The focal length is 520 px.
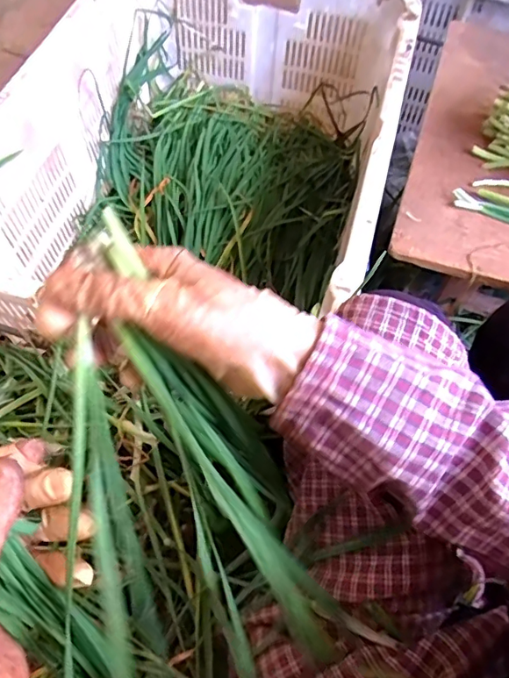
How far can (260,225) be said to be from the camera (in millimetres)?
808

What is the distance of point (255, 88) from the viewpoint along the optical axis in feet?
3.143

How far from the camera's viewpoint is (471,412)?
0.258 meters

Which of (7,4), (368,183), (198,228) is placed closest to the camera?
(368,183)

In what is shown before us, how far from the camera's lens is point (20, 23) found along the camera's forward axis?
1292mm

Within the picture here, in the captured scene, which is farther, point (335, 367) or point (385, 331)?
point (385, 331)

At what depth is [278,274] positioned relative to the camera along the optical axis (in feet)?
2.668

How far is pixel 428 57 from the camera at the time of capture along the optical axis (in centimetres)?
92.9

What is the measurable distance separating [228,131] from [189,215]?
0.173 metres

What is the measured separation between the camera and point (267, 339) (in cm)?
24.8

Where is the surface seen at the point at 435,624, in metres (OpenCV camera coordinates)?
(0.129, 0.204, 0.366)

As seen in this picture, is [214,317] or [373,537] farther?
[373,537]

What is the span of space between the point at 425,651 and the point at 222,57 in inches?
36.75

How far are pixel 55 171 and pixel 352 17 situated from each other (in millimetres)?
509

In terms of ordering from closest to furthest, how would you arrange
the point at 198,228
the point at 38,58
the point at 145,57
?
the point at 38,58 < the point at 198,228 < the point at 145,57

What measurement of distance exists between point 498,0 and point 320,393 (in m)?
0.809

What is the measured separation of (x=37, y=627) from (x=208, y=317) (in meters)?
0.174

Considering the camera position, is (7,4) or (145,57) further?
(7,4)

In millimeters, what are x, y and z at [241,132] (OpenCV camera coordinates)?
(-21, -342, 874)

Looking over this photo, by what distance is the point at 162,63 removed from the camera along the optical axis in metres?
0.941

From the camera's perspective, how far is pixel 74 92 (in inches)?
29.12

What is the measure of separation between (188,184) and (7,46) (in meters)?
0.807

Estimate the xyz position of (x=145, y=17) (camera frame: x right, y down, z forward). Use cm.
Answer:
(-17.8, -52.4, 86.1)
